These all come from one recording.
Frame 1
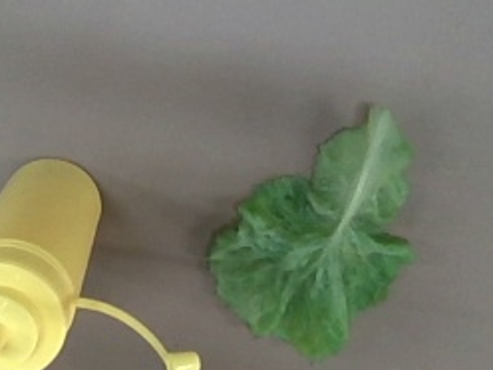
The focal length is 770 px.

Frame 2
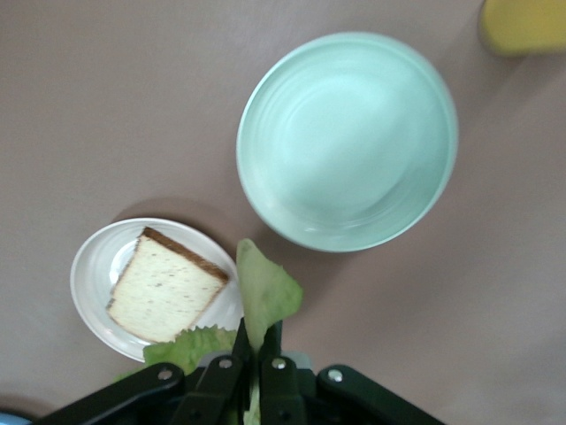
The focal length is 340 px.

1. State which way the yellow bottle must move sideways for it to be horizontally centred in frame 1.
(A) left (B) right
(B) right
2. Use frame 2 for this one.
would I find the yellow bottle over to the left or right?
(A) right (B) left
(A) right
